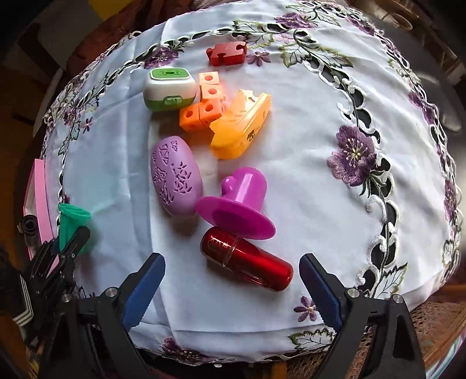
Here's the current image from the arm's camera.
(1) How wide is the red tube from the gripper's point of view? In mm, please. Just the number.
Solution: 25
(2) Between the red tube at (233, 253) and the patterned cloth at (356, 165), what's the distance? In mm, please. Just the number.
Solution: 131
